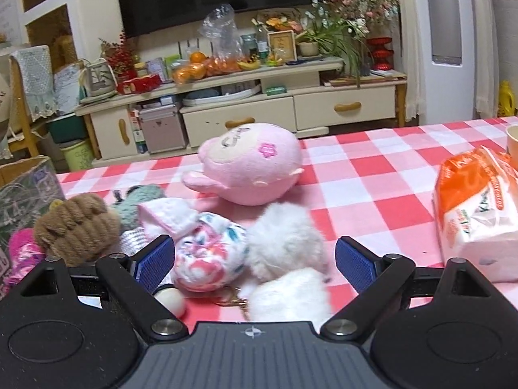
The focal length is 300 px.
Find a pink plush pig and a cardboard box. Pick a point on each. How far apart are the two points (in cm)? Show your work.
Pink plush pig: at (251, 164), depth ≈ 28.9 cm
Cardboard box: at (3, 200), depth ≈ 23.1 cm
Offset in the image plane ≈ 27.0 cm
Depth offset = 28.9 - 23.1 = 5.8 cm
Straight-line distance = √(offset in the image plane² + depth offset²) = √(27.0² + 5.8²) = 27.6 cm
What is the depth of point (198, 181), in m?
0.292
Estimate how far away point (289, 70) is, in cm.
129.4
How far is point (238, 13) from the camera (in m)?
1.418
